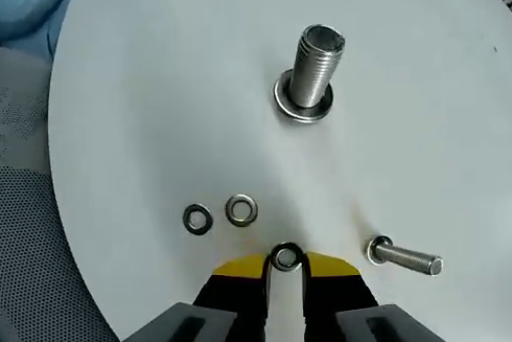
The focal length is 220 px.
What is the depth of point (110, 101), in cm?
13.7
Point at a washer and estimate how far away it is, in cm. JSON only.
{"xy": [239, 199], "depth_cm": 13.0}
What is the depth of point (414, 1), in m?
0.194
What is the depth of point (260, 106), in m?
0.144
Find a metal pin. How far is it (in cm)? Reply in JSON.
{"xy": [381, 251], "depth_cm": 11.5}
